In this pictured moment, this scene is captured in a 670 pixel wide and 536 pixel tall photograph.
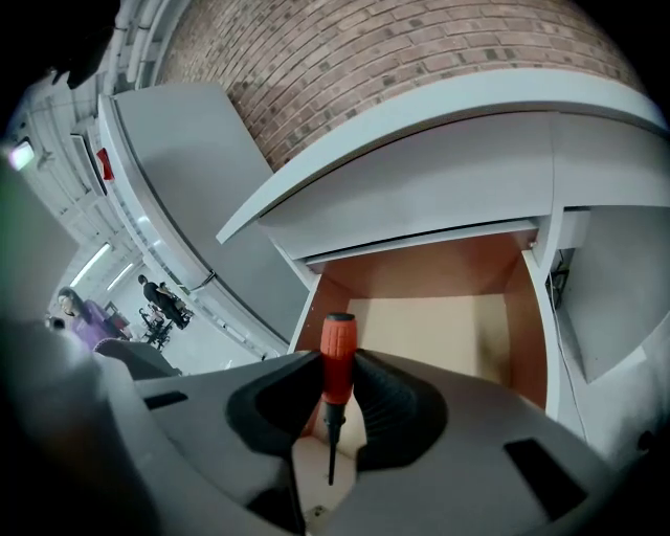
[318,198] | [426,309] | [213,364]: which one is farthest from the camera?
[213,364]

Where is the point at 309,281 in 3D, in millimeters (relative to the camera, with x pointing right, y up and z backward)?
(-44, -17, -262)

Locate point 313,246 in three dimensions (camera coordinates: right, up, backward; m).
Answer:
(-0.028, 0.031, -0.196)

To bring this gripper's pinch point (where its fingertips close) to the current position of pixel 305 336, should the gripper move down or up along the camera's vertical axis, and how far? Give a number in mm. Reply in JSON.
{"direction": "down", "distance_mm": 45}

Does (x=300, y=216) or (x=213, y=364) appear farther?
(x=213, y=364)

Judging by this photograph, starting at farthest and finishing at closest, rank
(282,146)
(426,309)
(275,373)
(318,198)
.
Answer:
(282,146), (426,309), (318,198), (275,373)

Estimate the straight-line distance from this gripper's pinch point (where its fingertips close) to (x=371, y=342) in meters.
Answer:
0.171

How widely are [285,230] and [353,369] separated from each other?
170 mm

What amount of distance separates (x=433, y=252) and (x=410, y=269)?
1.62 inches

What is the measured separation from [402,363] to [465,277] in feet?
0.533

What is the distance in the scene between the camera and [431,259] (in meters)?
0.161

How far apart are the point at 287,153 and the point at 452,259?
821 mm

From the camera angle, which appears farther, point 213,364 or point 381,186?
point 213,364

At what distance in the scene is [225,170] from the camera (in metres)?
0.474

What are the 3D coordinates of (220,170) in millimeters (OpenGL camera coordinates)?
(-434, 379, -456)

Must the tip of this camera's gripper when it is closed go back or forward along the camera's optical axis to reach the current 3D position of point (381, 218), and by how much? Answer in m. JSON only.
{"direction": "forward", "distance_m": 0.025}

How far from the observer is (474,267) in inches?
5.83

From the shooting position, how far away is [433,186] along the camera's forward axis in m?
0.094

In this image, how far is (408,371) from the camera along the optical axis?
0.067 meters

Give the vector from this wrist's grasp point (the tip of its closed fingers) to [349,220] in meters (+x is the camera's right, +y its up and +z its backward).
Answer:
(0.020, 0.101, -0.040)

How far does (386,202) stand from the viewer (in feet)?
0.390

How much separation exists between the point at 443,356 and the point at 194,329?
3.315 metres

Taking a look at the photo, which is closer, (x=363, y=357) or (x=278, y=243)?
(x=363, y=357)

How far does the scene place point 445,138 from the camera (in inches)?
2.66

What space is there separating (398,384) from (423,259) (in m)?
0.142

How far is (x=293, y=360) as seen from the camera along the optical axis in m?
0.081

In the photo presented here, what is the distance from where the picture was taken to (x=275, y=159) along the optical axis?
0.681 meters
